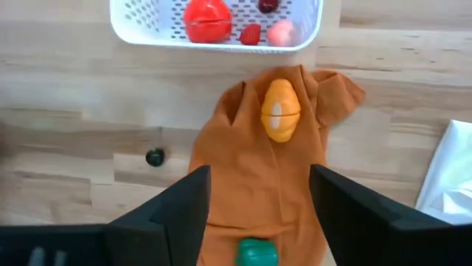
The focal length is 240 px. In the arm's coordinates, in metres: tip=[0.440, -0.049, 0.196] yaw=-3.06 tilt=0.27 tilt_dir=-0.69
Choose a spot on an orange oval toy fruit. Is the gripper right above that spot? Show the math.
Orange oval toy fruit: at (280, 109)
Going straight down, the gripper lands at: (280, 125)
Error right in the picture ≈ 0.000 m
Error up in the picture ≈ 0.018 m
Picture right, in the arm's axes = (cos(yaw), sin(yaw)) = (cos(-3.06), sin(-3.06)) = (-0.997, -0.082)
Picture up, in the arm's axes = (-sin(yaw), cos(yaw)) = (0.082, -0.997)
Move = error right × picture right + error up × picture up = 0.000 × (-0.997, -0.082) + 0.018 × (0.082, -0.997) = (0.001, -0.018) m
Goal = tip + move = (0.440, -0.049) + (0.001, -0.018) = (0.441, -0.067) m
Length of the move = √(0.001² + (-0.018)²) = 0.018 m
Lined up (within 0.02 m)? 0.018 < 0.02, so yes
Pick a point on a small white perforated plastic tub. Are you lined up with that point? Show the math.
Small white perforated plastic tub: at (166, 22)
Going straight down, the gripper lands at: (280, 125)
Error right in the picture ≈ -0.144 m
Error up in the picture ≈ 0.123 m
Picture right, in the arm's axes = (cos(yaw), sin(yaw)) = (cos(-3.06), sin(-3.06)) = (-0.997, -0.082)
Picture up, in the arm's axes = (-sin(yaw), cos(yaw)) = (0.082, -0.997)
Move = error right × picture right + error up × picture up = -0.144 × (-0.997, -0.082) + 0.123 × (0.082, -0.997) = (0.154, -0.111) m
Goal = tip + move = (0.440, -0.049) + (0.154, -0.111) = (0.594, -0.160) m
Length of the move = √(0.154² + (-0.111)²) = 0.190 m
Lined up (within 0.02 m)? 0.190 ≥ 0.02, so no
